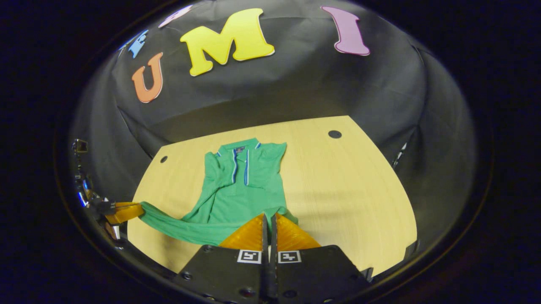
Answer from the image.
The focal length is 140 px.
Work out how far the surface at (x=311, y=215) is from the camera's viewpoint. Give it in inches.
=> 11.4 inches, roughly.
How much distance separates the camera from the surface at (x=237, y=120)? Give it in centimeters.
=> It's about 57.5 centimeters away.
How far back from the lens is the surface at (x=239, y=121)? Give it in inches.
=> That's 22.8 inches.
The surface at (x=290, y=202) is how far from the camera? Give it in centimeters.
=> 32.5 centimeters from the camera.
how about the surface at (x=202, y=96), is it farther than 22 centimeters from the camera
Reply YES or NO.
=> YES
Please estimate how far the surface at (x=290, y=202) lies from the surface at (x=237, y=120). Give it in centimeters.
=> Straight line: 44.7 centimeters.
